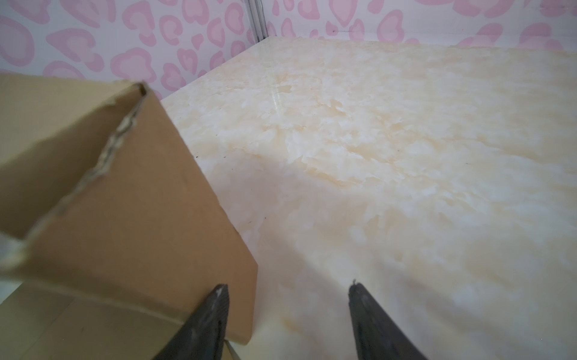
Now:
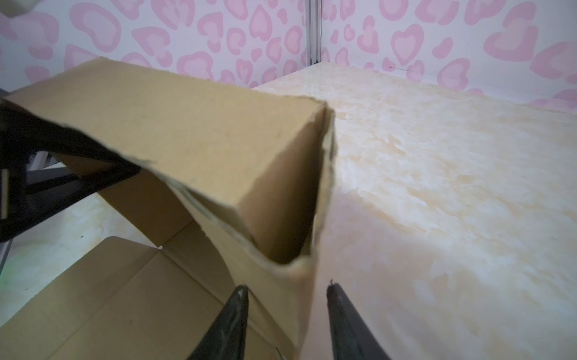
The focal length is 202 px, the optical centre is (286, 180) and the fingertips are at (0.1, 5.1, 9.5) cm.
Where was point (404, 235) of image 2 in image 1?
[342, 190]
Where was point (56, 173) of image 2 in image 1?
out of view
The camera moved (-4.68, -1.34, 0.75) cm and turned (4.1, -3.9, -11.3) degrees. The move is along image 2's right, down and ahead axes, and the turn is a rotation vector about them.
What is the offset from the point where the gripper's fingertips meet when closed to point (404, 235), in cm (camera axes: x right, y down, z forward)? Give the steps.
Match in image 1: (342, 190)
Lens distortion: small
Corrected for the turn = (342, 190) rotated by (-4.1, 3.9, 11.3) degrees = (353, 217)
Parallax in x = 353 − 404 = -51 px
Pixels from centre = 353 − 286 = 67 px
Depth = (focal length × move right − pixels from centre × move ahead) ÷ parallax = (202 × (-4.68) − 67 × 0.75) ÷ (-51) = (-945.36 − 50.25) ÷ (-51) = -995.61 ÷ (-51) = 19.5 cm
Right of the camera ≈ 11.4 cm
Down from the camera ≈ 5.0 cm
From the fingertips = (right, down, depth) − fingertips = (11.4, 5.0, 19.5) − (0.1, 5.1, 9.5) = (11.3, -0.1, 10.0) cm
Would the fingertips close on that exact spot? no
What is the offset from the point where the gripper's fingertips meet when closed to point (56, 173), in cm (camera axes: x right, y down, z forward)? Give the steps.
Match in image 1: out of view, so can't triangulate
Depth by eye ≈ 13.5 cm
Right of the camera = (x − centre x) × depth ÷ focal length = (56 − 286) × 13.5 ÷ 202 = -15.4 cm
Down from the camera = (y − centre y) × depth ÷ focal length = (173 − 180) × 13.5 ÷ 202 = -0.5 cm
From the fingertips = (right, down, depth) − fingertips = (-15.4, -0.5, 13.5) − (0.1, 5.1, 9.5) = (-15.5, -5.6, 4.0) cm
Would the fingertips close on that exact spot? no
